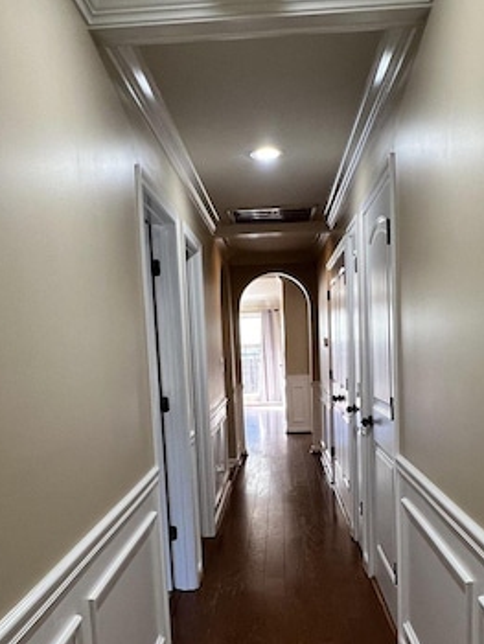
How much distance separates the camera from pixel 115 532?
1.77 meters

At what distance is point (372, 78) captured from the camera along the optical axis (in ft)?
8.73

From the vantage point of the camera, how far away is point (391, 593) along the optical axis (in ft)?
8.90

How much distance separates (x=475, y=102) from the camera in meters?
1.54

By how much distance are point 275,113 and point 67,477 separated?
86.9 inches

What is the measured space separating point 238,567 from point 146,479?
1622mm

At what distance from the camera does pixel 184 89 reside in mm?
2830

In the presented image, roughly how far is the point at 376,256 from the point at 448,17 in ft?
4.50

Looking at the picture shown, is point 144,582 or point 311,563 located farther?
point 311,563

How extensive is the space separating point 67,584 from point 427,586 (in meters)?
1.27

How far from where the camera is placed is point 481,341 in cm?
148

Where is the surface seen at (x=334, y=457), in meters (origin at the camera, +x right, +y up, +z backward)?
(0.85, -1.31, -5.57)

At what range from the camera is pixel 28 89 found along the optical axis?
1501 millimetres

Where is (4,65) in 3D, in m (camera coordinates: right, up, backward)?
(-0.49, 0.50, -1.39)

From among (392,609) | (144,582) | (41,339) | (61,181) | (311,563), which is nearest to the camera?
(41,339)

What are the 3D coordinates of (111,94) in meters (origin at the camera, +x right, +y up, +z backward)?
(-0.44, 0.72, -2.25)

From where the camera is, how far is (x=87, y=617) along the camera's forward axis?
4.81 ft

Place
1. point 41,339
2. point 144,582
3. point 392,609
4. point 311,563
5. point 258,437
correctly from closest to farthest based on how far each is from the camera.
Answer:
1. point 41,339
2. point 144,582
3. point 392,609
4. point 311,563
5. point 258,437

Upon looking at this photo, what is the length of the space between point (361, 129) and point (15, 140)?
2.17 m

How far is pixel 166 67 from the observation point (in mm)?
2614

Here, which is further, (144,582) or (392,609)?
(392,609)

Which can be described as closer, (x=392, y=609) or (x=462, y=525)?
(x=462, y=525)

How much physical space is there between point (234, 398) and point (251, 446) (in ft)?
5.32
